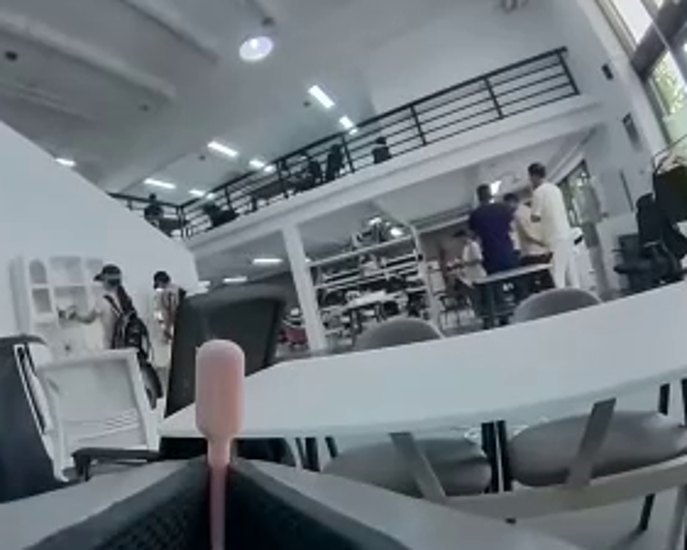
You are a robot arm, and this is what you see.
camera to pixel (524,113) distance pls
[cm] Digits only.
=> 490.5
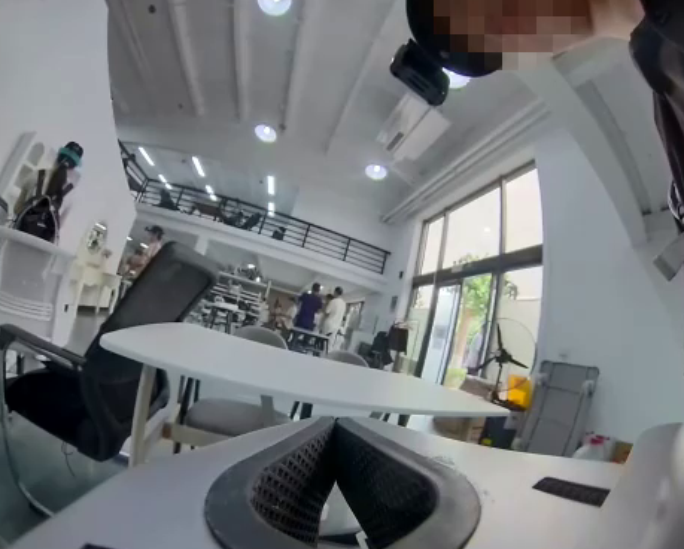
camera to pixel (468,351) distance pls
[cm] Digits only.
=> 332.8
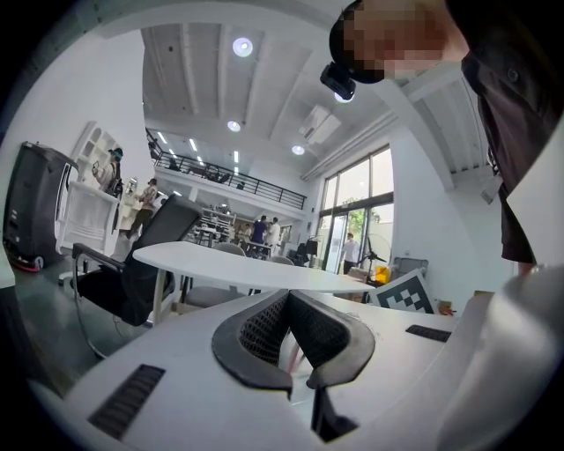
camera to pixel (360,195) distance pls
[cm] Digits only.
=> 376.2
